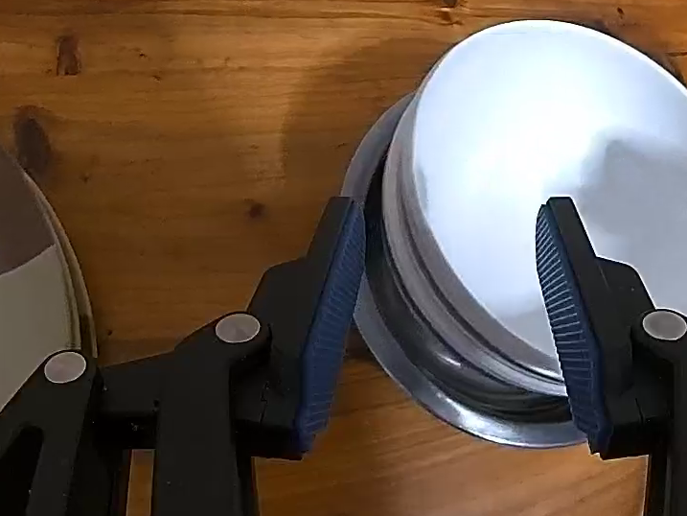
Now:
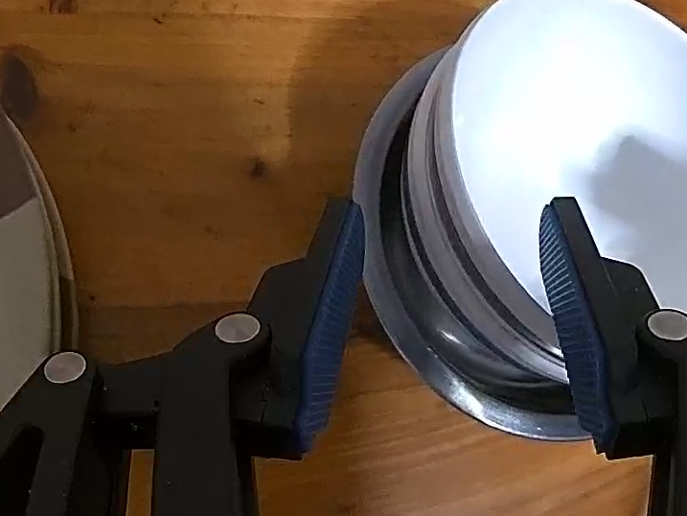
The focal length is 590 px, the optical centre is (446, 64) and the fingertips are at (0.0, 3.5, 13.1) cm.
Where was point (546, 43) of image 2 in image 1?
[506, 81]
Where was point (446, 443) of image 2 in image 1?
[440, 454]
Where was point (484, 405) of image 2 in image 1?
[475, 419]
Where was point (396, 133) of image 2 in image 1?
[373, 175]
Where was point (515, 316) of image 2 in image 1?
[494, 343]
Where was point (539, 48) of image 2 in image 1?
[499, 86]
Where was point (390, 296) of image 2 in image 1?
[370, 320]
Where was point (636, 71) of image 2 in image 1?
[605, 98]
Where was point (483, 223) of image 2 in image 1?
[451, 263]
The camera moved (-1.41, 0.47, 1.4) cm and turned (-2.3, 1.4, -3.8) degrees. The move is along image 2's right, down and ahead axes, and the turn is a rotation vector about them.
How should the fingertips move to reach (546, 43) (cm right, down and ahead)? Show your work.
Match in image 1: (506, 81)
Lens distortion: small
With the camera's turn undone = (506, 81) rotated by (2.3, -1.4, 3.8) degrees = (491, 61)
Parallax in x = 491 - 546 = -55 px
Pixels from centre = 491 - 446 = 45 px
Depth = (focal length × move right - pixels from centre × move ahead) / parallax = (590 × (-1.41) - 45 × 1.4) / (-55) = (-831.9 - 63) / (-55) = -894.9 / (-55) = 16.3 cm
Right of the camera = (x - centre x) × depth / focal length = (546 - 446) × 16.3 / 590 = 2.8 cm
Down from the camera = (y - centre y) × depth / focal length = (43 - 64) × 16.3 / 590 = -0.6 cm
Offset = (right, down, depth) - fingertips = (2.8, -0.6, 16.3) - (0.0, 3.5, 13.1) = (2.8, -4.1, 3.2) cm
Between the fingers? no
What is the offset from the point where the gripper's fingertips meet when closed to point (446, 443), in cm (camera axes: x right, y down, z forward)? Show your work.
Match in image 1: (440, 454)
Lens distortion: too large to triangulate
Depth by eye ≈ 15.6 cm
Right of the camera ≈ 0.0 cm
Down from the camera ≈ 11.8 cm
Offset = (right, down, depth) - fingertips = (0.0, 11.8, 15.6) - (0.0, 3.5, 13.1) = (0.0, 8.3, 2.5) cm
Between the fingers? no
